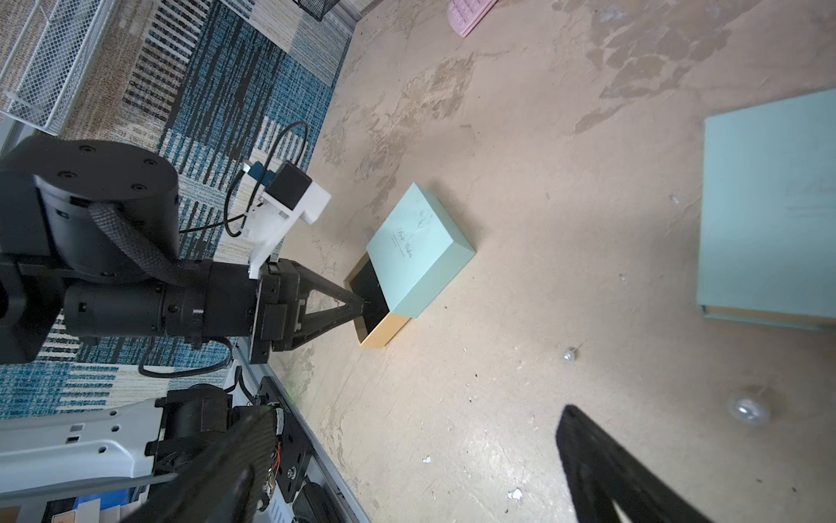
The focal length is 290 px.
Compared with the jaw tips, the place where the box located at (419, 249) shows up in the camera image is higher.
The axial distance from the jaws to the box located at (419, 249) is 8 in.
